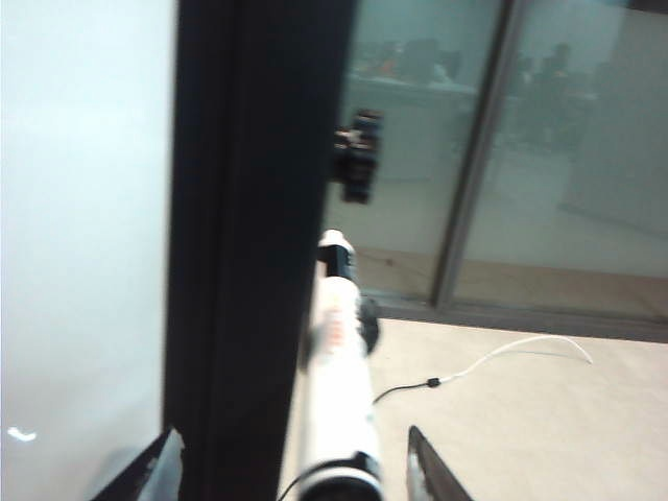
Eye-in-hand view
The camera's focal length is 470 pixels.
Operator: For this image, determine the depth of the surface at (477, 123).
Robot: Depth: 62.0 inches.
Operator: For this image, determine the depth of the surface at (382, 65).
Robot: Depth: 59.5 inches.
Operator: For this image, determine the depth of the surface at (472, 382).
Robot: Depth: 61.4 inches.
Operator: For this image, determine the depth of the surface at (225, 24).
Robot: Depth: 3.6 inches.
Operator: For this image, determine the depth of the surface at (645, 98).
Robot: Depth: 61.6 inches.
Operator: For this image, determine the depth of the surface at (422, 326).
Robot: Depth: 72.5 inches.
